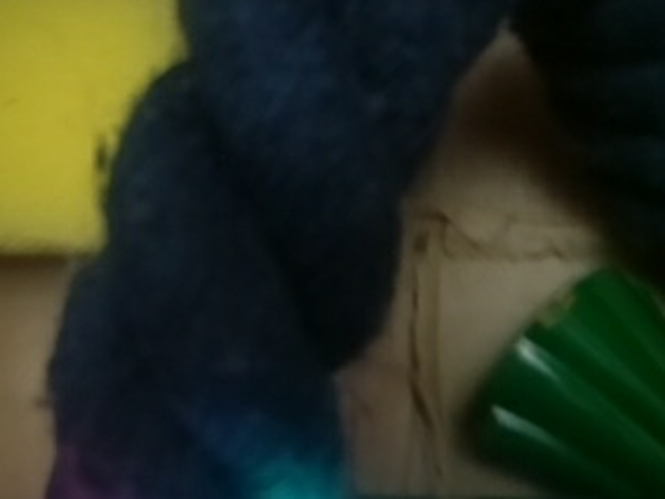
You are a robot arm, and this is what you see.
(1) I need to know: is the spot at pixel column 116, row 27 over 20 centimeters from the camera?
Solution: no
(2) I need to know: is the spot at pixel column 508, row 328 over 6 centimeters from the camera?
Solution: yes
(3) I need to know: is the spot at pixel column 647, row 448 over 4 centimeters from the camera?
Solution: yes
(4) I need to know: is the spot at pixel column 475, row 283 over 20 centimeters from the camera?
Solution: no
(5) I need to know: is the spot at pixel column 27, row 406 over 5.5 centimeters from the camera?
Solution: yes
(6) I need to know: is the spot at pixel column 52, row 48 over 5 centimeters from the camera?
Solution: yes
